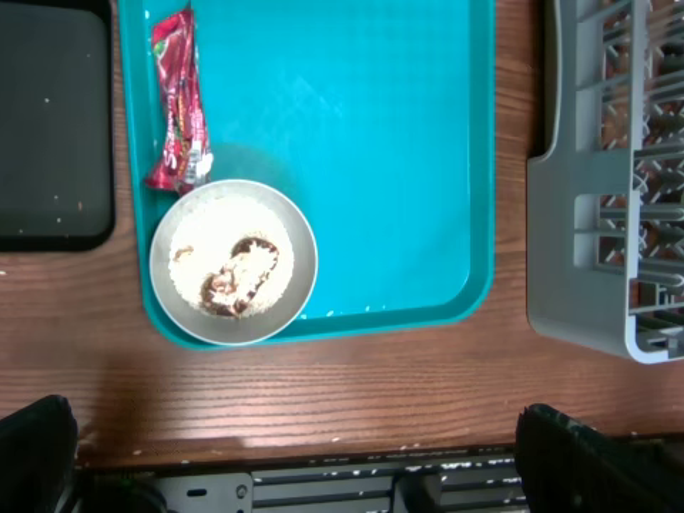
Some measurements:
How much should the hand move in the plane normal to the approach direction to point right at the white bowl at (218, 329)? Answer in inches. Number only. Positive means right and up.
[-2.3, -5.0]

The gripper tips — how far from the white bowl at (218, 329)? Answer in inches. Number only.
10.2

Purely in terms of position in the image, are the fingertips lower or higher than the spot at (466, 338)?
Lower

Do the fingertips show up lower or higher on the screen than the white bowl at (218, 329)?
Lower

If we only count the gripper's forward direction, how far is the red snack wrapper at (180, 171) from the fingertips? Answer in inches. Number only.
9.9

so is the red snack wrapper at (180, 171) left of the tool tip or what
Yes

